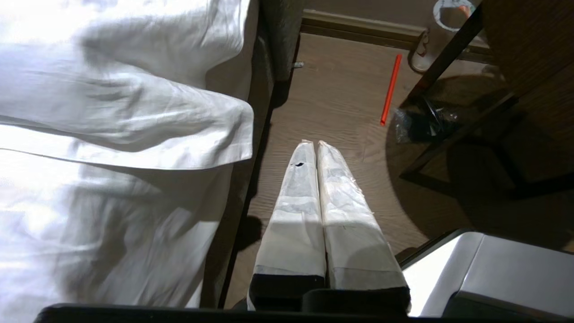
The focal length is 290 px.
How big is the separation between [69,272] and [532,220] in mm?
951

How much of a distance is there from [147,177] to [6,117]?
0.303ft

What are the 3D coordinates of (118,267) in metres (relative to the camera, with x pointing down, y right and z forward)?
(0.085, -0.143, 0.240)

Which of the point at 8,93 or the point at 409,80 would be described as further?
the point at 409,80

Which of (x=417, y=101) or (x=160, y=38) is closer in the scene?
(x=160, y=38)

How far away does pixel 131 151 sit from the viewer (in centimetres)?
21.4

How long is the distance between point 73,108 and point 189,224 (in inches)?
7.94

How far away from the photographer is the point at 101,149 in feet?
0.664

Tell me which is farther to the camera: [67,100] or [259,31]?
[259,31]

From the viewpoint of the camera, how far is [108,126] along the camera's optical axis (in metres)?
0.188

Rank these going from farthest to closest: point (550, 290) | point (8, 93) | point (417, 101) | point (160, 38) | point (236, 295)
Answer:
point (417, 101), point (236, 295), point (550, 290), point (160, 38), point (8, 93)

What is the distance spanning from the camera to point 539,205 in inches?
29.46

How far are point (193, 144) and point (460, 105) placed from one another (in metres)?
0.839

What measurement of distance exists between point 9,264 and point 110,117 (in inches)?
4.13

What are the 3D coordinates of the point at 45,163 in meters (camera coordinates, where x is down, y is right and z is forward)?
(-0.001, -0.158, 0.186)

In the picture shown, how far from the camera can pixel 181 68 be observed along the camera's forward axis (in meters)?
0.231

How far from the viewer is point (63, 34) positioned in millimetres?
154

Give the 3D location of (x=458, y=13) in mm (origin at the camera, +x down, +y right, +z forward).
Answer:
(-364, 408, 694)

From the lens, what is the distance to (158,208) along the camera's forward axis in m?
0.277

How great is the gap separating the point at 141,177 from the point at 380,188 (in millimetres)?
657

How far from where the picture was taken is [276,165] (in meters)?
0.785

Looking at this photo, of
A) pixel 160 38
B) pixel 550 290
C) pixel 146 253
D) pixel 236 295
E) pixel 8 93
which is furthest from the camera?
pixel 236 295

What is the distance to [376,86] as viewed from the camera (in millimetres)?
857
